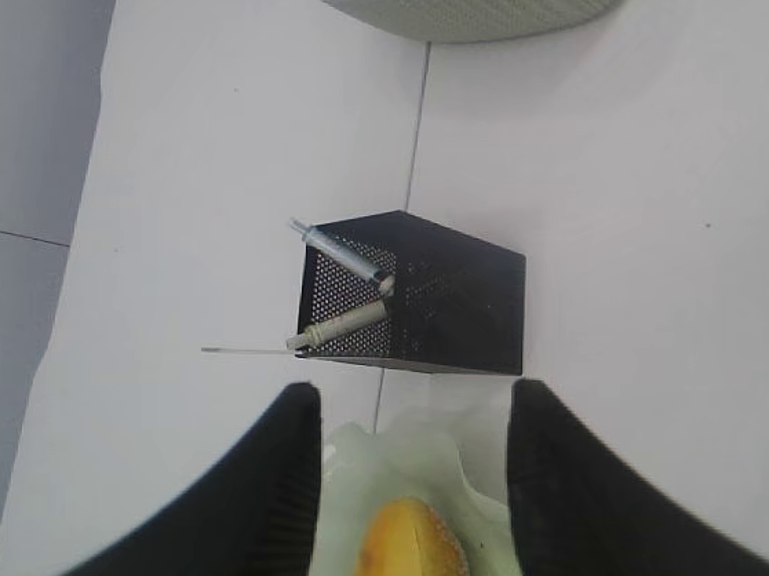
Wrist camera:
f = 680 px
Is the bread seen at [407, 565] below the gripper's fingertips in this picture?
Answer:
Yes.
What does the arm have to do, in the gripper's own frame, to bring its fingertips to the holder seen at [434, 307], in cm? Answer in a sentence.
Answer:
In the gripper's own frame, the offset from the fingertips to the holder seen at [434, 307] is 1.4 centimeters right, 7.2 centimeters down and 19.8 centimeters forward.
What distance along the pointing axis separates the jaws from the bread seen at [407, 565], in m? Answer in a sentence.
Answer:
The forward offset of the bread seen at [407, 565] from the gripper's fingertips along the gripper's pointing direction is 0.160 meters.
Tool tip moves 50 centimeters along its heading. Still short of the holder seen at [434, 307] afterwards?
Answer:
no
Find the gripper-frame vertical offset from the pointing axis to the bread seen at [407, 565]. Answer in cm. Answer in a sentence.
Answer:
The up/down move of the end effector in its own frame that lines it up with the bread seen at [407, 565] is 19.5 centimeters down.
